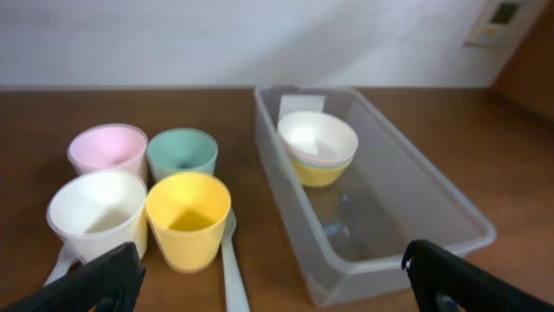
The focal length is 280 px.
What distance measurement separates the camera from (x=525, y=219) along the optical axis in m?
0.44

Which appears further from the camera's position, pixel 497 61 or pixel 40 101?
pixel 497 61

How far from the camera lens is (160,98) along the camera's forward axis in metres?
0.56

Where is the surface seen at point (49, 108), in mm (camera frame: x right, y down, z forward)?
(-391, -82, 475)

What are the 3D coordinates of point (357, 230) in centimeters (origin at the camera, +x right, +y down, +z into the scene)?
(10.5, 9.8, 37.3)

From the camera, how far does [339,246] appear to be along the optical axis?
1.148 feet

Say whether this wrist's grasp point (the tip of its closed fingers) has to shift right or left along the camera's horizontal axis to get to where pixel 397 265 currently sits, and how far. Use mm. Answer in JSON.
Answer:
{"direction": "right", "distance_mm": 100}

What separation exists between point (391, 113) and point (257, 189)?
1.385 feet

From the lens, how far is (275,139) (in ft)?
1.14

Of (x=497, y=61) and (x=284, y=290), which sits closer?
(x=284, y=290)

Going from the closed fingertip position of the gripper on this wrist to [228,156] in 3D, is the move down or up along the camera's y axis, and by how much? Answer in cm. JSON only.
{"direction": "up", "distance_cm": 3.4}

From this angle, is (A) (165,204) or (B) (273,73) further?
(B) (273,73)

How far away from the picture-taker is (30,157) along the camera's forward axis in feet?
1.26

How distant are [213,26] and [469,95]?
0.76 metres

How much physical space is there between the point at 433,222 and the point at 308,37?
1.549ft

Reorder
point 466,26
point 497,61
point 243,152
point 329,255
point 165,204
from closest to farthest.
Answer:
point 329,255 → point 165,204 → point 243,152 → point 466,26 → point 497,61

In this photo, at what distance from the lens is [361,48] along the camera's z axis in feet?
2.27

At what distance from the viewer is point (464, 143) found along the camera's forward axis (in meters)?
0.60

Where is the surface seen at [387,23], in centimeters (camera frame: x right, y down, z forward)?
(26.2, -32.0, 67.1)

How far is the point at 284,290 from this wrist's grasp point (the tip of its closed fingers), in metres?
0.23

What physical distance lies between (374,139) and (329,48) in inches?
12.79

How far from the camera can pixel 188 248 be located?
10.10 inches

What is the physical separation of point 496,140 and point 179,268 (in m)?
0.71

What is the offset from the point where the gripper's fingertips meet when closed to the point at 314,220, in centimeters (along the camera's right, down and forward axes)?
(3.4, 2.3, 15.6)

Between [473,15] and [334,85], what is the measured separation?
0.41 meters

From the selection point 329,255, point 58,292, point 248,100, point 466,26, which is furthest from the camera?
point 466,26

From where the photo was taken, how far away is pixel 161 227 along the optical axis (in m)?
0.24
